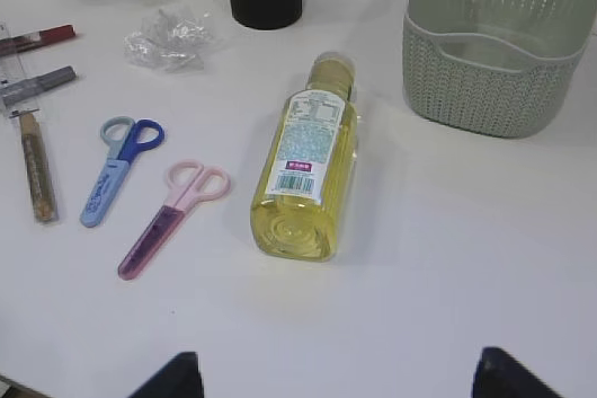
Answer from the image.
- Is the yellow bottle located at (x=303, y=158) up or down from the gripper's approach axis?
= down
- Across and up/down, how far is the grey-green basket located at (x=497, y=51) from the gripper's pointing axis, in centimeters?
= right 13.1 / up 3.5
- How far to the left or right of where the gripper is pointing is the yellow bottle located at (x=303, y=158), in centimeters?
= left 1.8
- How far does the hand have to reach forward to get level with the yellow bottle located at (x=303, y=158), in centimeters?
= 28.6
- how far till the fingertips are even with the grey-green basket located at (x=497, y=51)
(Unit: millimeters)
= 351
